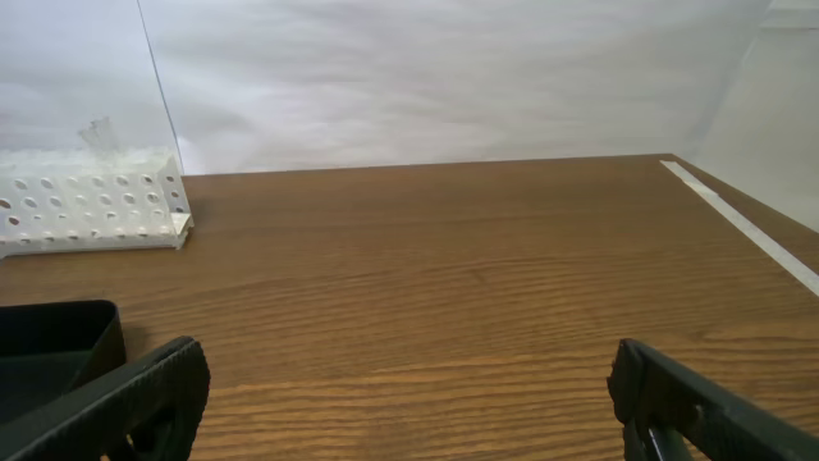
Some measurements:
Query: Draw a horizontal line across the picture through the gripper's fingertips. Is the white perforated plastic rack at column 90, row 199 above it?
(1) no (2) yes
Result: 2
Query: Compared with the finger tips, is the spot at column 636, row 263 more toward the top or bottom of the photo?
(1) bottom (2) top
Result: 2
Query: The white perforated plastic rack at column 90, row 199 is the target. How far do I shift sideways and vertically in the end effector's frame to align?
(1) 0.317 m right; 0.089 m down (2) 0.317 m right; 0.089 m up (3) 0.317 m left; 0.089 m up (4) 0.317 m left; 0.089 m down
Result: 4
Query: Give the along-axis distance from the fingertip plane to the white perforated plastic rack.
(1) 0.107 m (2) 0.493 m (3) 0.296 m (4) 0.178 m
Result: 3
